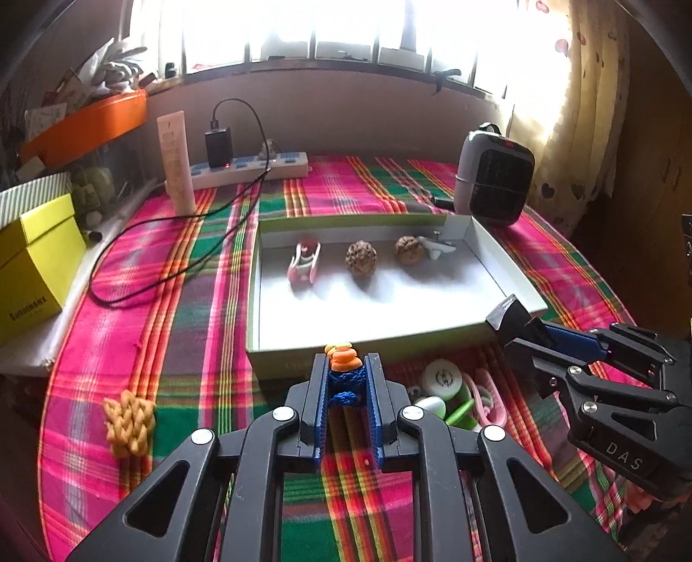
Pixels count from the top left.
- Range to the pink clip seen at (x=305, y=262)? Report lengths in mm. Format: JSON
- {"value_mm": 235}
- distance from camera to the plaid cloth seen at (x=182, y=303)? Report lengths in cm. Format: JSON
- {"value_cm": 20.7}
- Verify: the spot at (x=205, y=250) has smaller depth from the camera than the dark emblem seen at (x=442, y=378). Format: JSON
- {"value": false}
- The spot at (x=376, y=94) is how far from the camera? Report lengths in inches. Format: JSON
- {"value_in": 18.5}
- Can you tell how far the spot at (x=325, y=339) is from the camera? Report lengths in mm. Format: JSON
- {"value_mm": 194}
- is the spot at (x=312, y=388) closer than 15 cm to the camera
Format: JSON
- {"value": true}
